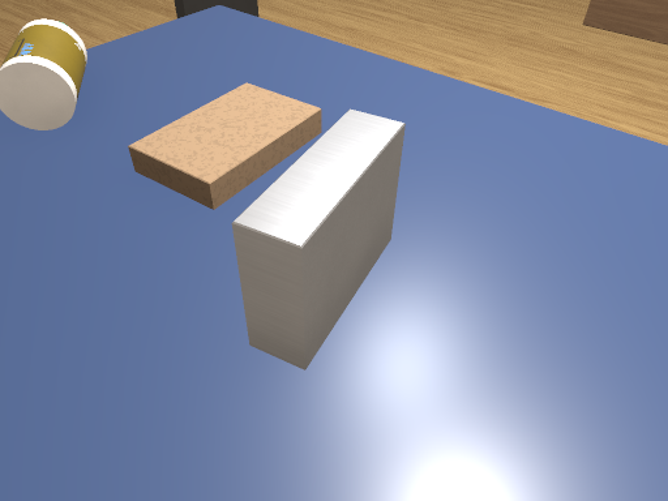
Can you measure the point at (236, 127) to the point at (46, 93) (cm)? 18.4 cm
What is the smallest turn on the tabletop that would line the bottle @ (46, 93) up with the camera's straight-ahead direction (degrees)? 15 deg
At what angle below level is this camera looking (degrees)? 43 deg
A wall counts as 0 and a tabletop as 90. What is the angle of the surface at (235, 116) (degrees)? 90 deg
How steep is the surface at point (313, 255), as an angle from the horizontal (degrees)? 90 deg
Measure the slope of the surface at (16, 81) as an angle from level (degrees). 90 deg
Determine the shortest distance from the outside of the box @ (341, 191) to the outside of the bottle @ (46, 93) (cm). 29.0 cm
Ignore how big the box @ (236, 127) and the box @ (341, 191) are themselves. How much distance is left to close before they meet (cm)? 9.5 cm
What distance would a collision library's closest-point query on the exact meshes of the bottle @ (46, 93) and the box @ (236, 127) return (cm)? 10.2 cm
